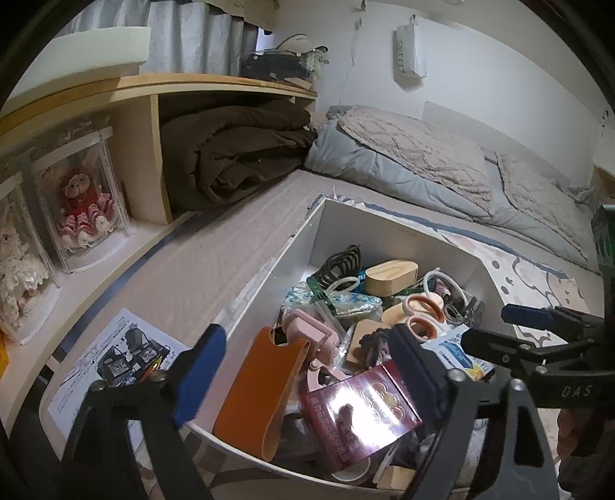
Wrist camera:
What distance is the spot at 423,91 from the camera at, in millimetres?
Approximately 837 millimetres.
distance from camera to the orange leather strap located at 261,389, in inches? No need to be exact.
Depth: 6 inches.
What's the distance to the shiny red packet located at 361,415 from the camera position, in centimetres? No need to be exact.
12 centimetres, roughly.
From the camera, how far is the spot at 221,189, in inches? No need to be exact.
Approximately 15 inches.
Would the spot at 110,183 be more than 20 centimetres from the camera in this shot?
Yep
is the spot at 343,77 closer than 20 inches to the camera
Nope
